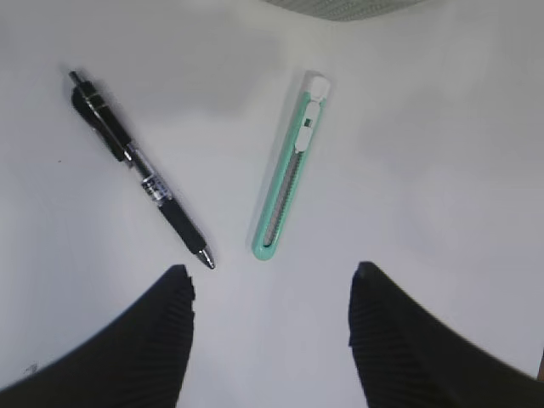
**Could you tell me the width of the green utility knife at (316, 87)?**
Close to 0.016 meters.

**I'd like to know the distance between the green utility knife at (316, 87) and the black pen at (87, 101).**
It's about 0.140 meters.

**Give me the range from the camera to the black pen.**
It's 0.244 meters away.

